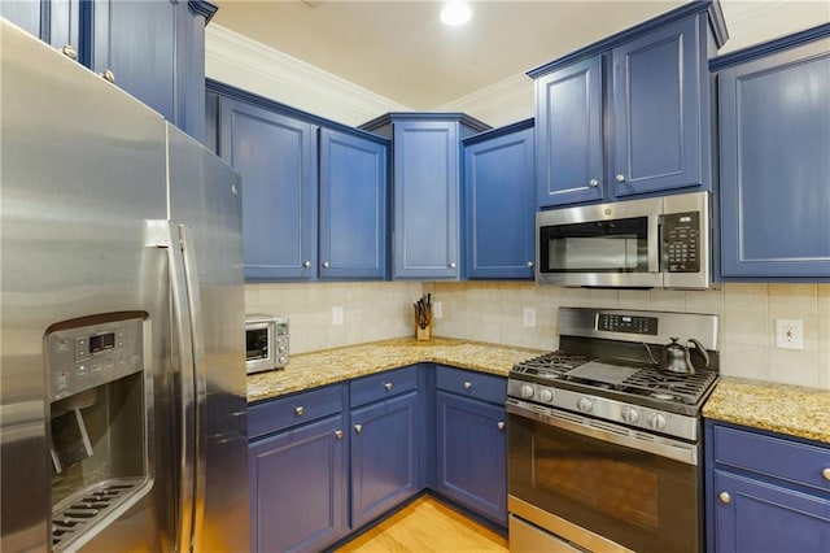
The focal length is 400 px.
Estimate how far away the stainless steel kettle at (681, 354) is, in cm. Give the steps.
Opposite edges: (659, 363), (709, 363)
Real size ≈ 23.1 cm
Size in pixels = 709 - 659 = 50 px
Distance = focal length × real size / size in pixels = 400 × 23.1 / 50 = 184.8 cm
